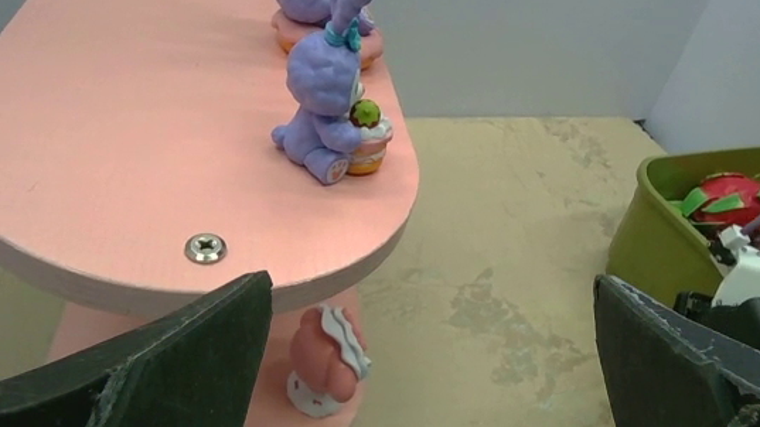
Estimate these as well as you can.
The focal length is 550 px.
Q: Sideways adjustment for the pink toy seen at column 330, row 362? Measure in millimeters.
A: 61 mm to the left, roughly.
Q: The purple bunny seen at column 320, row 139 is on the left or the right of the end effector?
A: Left, I think.
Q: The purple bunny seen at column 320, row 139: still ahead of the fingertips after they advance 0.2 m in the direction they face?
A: No
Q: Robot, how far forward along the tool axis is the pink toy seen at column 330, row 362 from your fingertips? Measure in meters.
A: 0.048 m from the fingertips.
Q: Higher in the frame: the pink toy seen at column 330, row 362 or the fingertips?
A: The fingertips are higher in the frame.
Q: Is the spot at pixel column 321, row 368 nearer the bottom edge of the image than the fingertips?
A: Yes.
